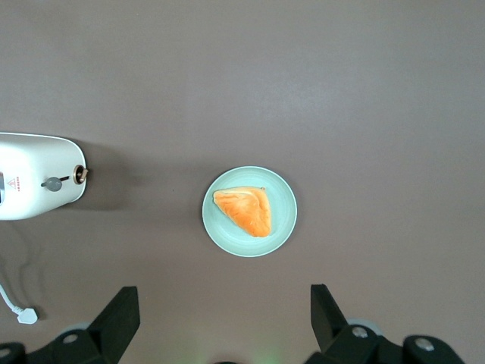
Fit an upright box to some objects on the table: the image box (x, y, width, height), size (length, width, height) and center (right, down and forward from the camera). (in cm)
light green plate: [202, 166, 95, 91]; [19.6, 19.3, 1.8]; [1.6, 6.5, 62.8] cm

